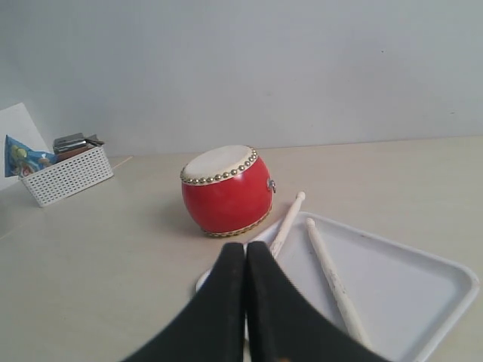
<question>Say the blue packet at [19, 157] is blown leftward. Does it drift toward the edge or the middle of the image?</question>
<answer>the edge</answer>
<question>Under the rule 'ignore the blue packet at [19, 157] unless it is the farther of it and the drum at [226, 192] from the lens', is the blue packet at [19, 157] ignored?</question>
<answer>no</answer>
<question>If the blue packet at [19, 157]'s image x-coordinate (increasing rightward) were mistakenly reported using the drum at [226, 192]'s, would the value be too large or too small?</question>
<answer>too large</answer>
